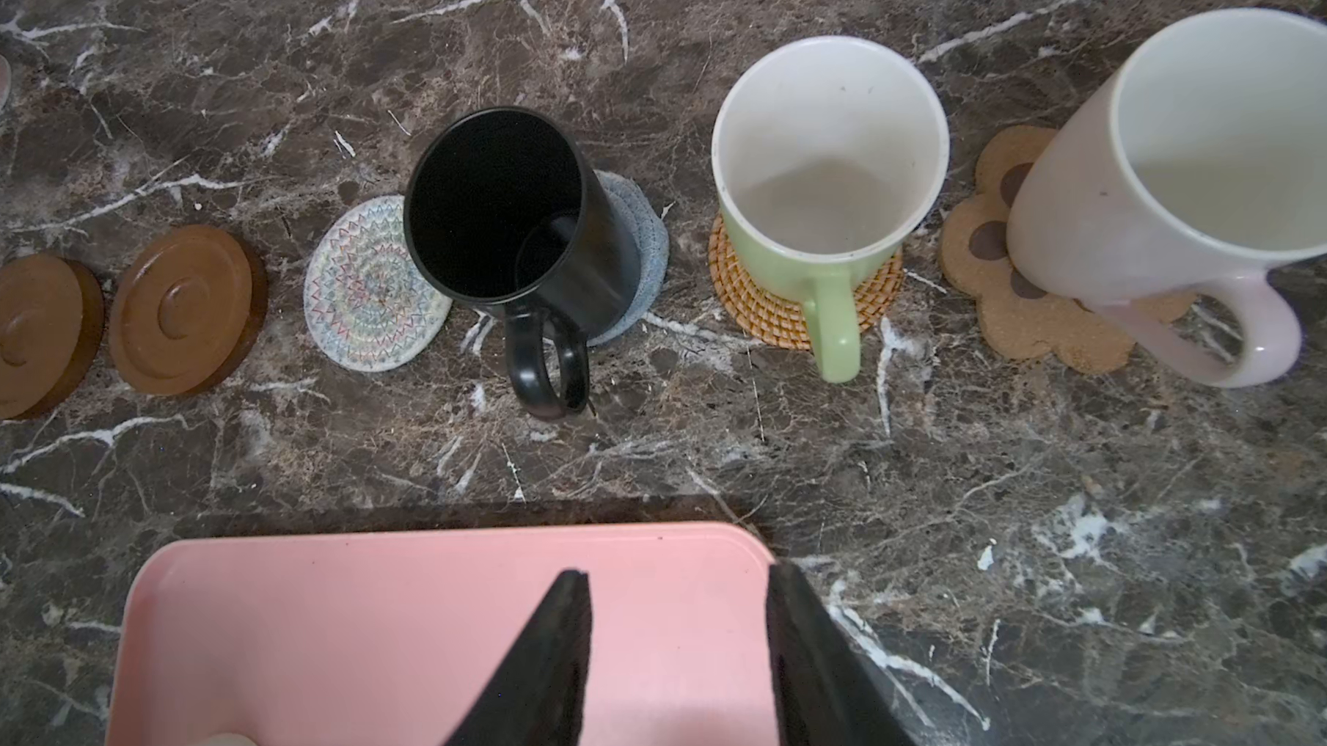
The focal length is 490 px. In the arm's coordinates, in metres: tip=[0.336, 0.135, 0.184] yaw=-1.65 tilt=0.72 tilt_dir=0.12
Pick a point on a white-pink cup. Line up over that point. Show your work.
White-pink cup: pixel (1195, 166)
Spot straight below the gripper: (734, 499)
Offset right in the image ~ 0.197 m
Offset up in the image ~ 0.133 m
Image right, in the arm's axes = (cos(yaw), sin(yaw)) = (cos(-1.65), sin(-1.65)) = (-0.079, -0.997)
Image up, in the arm's axes = (-sin(yaw), cos(yaw)) = (0.997, -0.079)
Move = offset right * image right + offset up * image up = 0.197 * (-0.079, -0.997) + 0.133 * (0.997, -0.079) = (0.117, -0.207) m
New position = tip + move = (0.336, 0.135) + (0.117, -0.207) = (0.453, -0.072) m
Length of the move = sqrt(0.117**2 + (-0.207)**2) = 0.238 m
Lined up before moving (within 0.02 m)? 0.238 >= 0.02, so no
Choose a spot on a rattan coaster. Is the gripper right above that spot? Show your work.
Rattan coaster: pixel (745, 304)
Spot straight below the gripper: (734, 499)
Offset right in the image ~ 0.008 m
Offset up in the image ~ 0.098 m
Image right, in the arm's axes = (cos(yaw), sin(yaw)) = (cos(-1.65), sin(-1.65)) = (-0.079, -0.997)
Image up, in the arm's axes = (-sin(yaw), cos(yaw)) = (0.997, -0.079)
Move = offset right * image right + offset up * image up = 0.008 * (-0.079, -0.997) + 0.098 * (0.997, -0.079) = (0.097, -0.016) m
New position = tip + move = (0.336, 0.135) + (0.097, -0.016) = (0.433, 0.119) m
Length of the move = sqrt(0.097**2 + (-0.016)**2) = 0.098 m
Lined up (within 0.02 m)? 0.098 >= 0.02, so no
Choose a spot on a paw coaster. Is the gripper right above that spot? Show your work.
Paw coaster: pixel (981, 243)
Spot straight below the gripper: (734, 499)
Offset right in the image ~ 0.134 m
Offset up in the image ~ 0.125 m
Image right, in the arm's axes = (cos(yaw), sin(yaw)) = (cos(-1.65), sin(-1.65)) = (-0.079, -0.997)
Image up, in the arm's axes = (-sin(yaw), cos(yaw)) = (0.997, -0.079)
Move = offset right * image right + offset up * image up = 0.134 * (-0.079, -0.997) + 0.125 * (0.997, -0.079) = (0.114, -0.143) m
New position = tip + move = (0.336, 0.135) + (0.114, -0.143) = (0.450, -0.008) m
Length of the move = sqrt(0.114**2 + (-0.143)**2) = 0.183 m
Lined up (within 0.02 m)? 0.183 >= 0.02, so no
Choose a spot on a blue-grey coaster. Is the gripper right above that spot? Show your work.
Blue-grey coaster: pixel (647, 251)
Spot straight below the gripper: (734, 499)
Offset right in the image ~ -0.047 m
Offset up in the image ~ 0.129 m
Image right, in the arm's axes = (cos(yaw), sin(yaw)) = (cos(-1.65), sin(-1.65)) = (-0.079, -0.997)
Image up, in the arm's axes = (-sin(yaw), cos(yaw)) = (0.997, -0.079)
Move = offset right * image right + offset up * image up = -0.047 * (-0.079, -0.997) + 0.129 * (0.997, -0.079) = (0.132, 0.037) m
New position = tip + move = (0.336, 0.135) + (0.132, 0.037) = (0.468, 0.172) m
Length of the move = sqrt(0.132**2 + 0.037**2) = 0.137 m
Lined up (within 0.02 m)? 0.137 >= 0.02, so no
